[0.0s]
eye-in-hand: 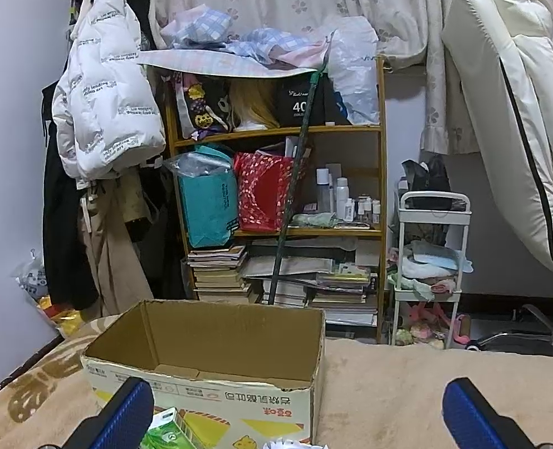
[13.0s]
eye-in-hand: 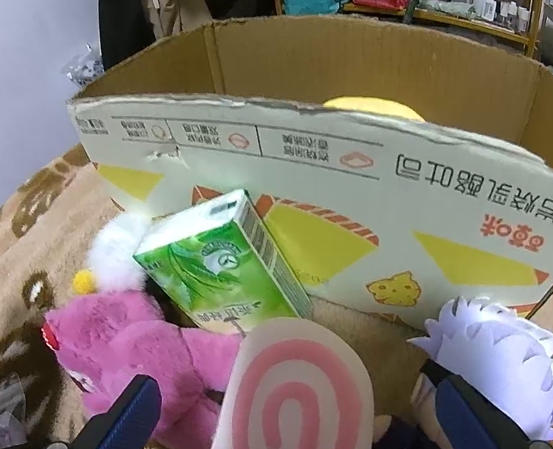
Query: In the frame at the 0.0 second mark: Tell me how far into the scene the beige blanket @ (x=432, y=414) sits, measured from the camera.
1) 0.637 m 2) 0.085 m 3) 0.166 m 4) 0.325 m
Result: 4) 0.325 m
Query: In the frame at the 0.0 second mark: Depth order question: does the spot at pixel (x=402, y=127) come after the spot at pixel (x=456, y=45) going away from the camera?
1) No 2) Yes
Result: 2) Yes
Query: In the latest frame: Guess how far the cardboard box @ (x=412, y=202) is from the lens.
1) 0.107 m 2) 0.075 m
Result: 1) 0.107 m
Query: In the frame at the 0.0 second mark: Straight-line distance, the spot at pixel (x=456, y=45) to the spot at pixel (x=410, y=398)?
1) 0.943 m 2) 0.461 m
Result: 1) 0.943 m
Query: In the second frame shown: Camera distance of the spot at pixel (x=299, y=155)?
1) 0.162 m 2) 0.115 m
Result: 2) 0.115 m
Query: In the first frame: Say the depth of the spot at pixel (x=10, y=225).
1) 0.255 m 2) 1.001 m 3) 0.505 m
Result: 2) 1.001 m
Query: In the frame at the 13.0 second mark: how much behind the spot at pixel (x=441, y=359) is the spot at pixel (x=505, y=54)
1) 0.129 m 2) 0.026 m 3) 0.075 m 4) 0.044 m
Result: 4) 0.044 m
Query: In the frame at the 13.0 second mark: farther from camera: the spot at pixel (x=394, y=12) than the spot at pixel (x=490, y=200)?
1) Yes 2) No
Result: 1) Yes
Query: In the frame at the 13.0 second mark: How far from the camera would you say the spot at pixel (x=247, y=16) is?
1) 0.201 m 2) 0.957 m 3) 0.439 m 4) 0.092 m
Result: 2) 0.957 m
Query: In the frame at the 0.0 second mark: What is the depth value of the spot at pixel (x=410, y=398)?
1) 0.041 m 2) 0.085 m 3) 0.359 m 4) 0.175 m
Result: 3) 0.359 m
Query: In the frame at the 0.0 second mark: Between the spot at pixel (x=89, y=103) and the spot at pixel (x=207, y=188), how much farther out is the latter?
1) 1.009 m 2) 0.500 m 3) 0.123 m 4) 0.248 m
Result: 4) 0.248 m
